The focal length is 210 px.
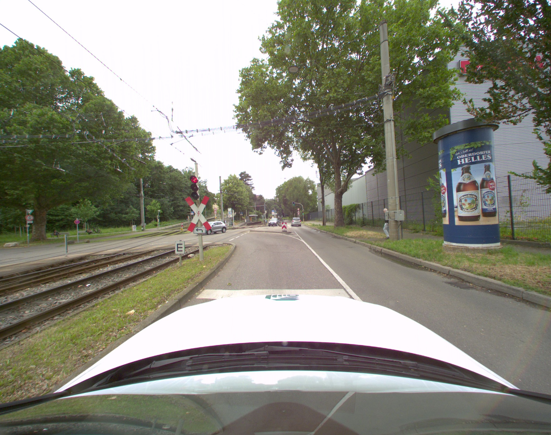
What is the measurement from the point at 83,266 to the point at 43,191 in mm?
25935

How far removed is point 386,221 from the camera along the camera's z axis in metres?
12.0

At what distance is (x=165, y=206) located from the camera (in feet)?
187

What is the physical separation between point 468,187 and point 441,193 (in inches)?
31.4

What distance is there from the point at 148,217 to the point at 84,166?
3043cm

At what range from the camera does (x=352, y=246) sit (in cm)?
1102

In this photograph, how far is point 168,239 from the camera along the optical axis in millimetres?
21174

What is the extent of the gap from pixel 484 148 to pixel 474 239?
2.78 metres

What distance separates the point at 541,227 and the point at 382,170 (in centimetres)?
834

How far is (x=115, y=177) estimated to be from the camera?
25325mm

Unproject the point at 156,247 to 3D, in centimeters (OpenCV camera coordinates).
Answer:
(-826, 207, 1381)

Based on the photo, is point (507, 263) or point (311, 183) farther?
point (311, 183)

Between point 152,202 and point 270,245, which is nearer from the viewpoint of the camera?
point 270,245

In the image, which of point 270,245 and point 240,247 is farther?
point 270,245

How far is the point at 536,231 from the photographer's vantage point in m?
8.17

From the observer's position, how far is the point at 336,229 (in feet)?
60.1

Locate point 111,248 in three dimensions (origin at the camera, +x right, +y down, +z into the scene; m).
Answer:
(-12.34, 2.33, 15.15)

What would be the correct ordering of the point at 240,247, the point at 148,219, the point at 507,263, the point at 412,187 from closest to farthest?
the point at 507,263 → the point at 240,247 → the point at 412,187 → the point at 148,219

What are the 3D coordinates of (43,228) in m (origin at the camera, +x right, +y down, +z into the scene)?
(-28.87, 1.46, 25.18)

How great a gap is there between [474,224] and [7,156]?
32586 millimetres

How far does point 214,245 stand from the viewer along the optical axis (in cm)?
1286

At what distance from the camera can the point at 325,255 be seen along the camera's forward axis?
8.32 meters

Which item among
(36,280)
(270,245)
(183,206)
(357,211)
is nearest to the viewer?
(36,280)
